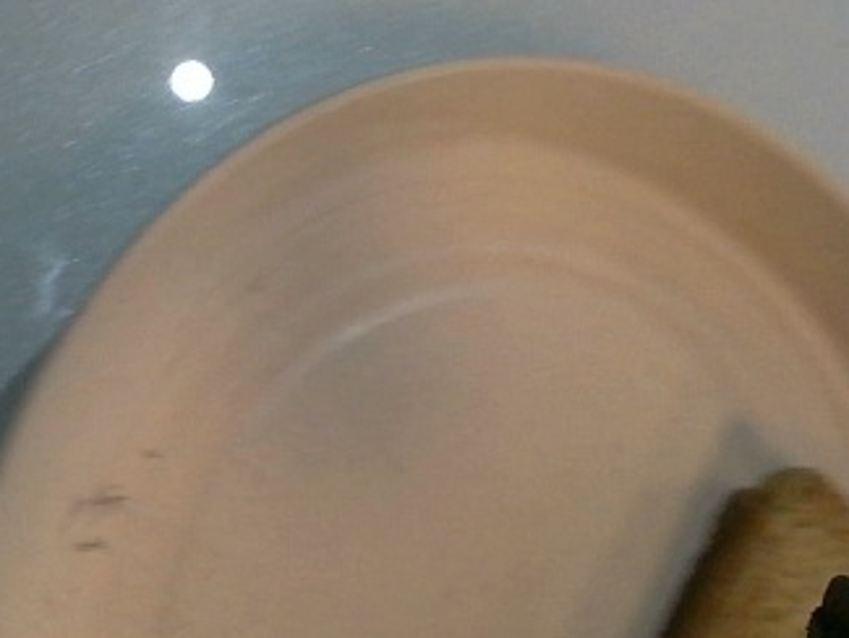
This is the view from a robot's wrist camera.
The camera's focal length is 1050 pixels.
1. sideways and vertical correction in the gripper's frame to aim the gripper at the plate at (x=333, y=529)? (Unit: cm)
0.1 to the right, 4.4 down
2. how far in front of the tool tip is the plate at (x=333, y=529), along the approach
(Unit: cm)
6.8
